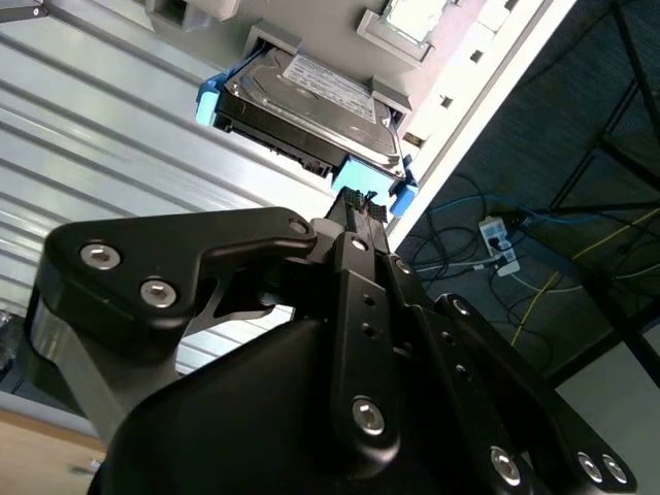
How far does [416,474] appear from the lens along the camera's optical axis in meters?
0.066

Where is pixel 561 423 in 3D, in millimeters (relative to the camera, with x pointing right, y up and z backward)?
(51, -39, -88)

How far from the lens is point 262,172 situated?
0.379m

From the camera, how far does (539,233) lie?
4.230 ft

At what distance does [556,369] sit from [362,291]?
1851 mm

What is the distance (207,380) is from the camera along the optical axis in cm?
6.6

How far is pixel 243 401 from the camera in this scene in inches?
2.56

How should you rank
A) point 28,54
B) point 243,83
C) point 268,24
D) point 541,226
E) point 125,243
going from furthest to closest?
point 541,226 > point 28,54 > point 268,24 > point 243,83 > point 125,243

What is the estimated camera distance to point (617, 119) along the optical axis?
3.580ft

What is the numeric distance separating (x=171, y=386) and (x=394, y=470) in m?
0.038

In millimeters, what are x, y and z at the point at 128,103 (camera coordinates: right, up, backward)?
(-173, 123, -350)

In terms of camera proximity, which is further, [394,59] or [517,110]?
[517,110]

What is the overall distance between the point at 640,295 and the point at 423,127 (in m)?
1.481

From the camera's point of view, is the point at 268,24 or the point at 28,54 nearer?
the point at 268,24

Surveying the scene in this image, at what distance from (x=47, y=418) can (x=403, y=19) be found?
1.076 meters

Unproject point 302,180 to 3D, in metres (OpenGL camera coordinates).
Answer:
(-0.024, 0.060, -0.382)

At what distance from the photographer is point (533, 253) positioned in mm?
1312

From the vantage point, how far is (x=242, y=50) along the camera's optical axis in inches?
12.43

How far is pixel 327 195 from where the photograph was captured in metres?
0.390

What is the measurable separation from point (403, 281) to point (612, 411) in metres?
1.688

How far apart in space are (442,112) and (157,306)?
321 mm

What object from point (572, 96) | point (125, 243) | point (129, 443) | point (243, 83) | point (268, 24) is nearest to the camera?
point (129, 443)
